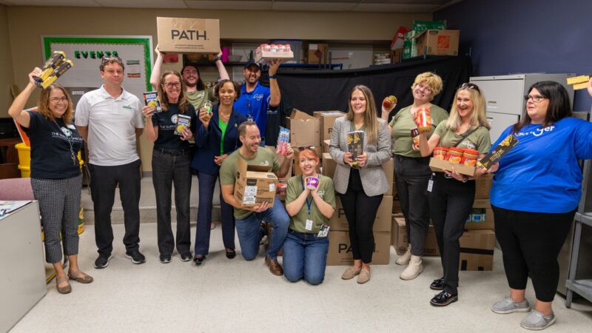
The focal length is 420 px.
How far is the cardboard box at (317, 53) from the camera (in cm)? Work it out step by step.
Endpoints: (306, 53), (328, 53)
Physical size ~ 30.5 cm
Size in pixels = 328 - 306 = 22 px
Depth = focal length * physical size / size in pixels = 420 * 30.5 / 22 = 582.3 cm
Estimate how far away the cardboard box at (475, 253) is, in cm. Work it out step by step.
Endpoints: (477, 230), (477, 271)
Physical size ~ 32.1 cm
Size in pixels = 271 - 230 = 41 px
Depth = focal length * physical size / size in pixels = 420 * 32.1 / 41 = 328.8 cm
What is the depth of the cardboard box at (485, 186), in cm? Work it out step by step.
Endpoints: (484, 174), (483, 199)
Physical size ~ 18.8 cm
Size in pixels = sqrt((484 - 483)**2 + (199 - 174)**2) = 25 px
Depth = focal length * physical size / size in pixels = 420 * 18.8 / 25 = 315.8 cm
